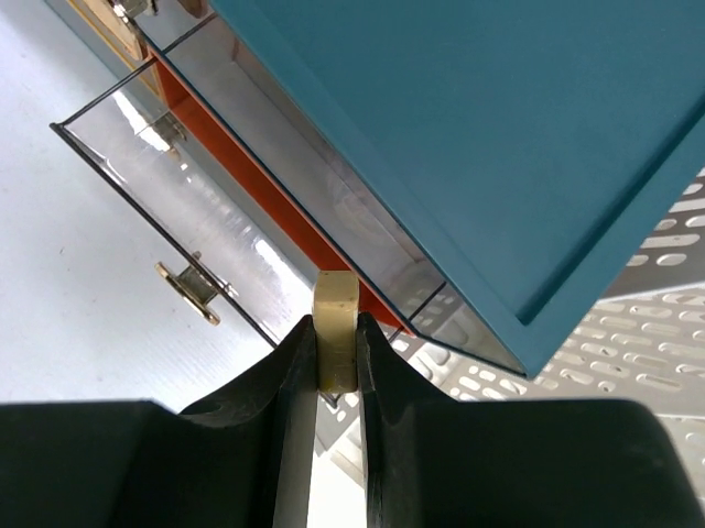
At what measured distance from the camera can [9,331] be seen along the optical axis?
28.1 centimetres

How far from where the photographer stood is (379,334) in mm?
120

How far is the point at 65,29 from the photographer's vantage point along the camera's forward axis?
288 mm

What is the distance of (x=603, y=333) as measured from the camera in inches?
11.61

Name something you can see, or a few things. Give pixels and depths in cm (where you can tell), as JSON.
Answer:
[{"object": "clear drawer", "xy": [166, 198]}, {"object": "small tan block", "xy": [336, 314], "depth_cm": 12.6}]

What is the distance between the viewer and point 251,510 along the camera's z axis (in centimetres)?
6.1

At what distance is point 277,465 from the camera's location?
0.066 meters

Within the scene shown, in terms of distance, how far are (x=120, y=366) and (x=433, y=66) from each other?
0.951 ft

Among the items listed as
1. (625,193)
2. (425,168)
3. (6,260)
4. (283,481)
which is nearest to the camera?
(283,481)

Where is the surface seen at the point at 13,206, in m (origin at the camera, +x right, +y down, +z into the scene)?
(-0.223, -0.040, 0.281)

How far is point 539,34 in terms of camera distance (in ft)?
0.411

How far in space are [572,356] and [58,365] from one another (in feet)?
1.142

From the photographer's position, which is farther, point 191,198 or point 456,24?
point 191,198

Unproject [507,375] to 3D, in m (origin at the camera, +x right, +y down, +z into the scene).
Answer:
(0.114, 0.082, 0.325)

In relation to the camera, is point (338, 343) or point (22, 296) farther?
point (22, 296)

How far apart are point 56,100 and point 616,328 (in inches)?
15.88

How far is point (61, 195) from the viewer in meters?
0.289
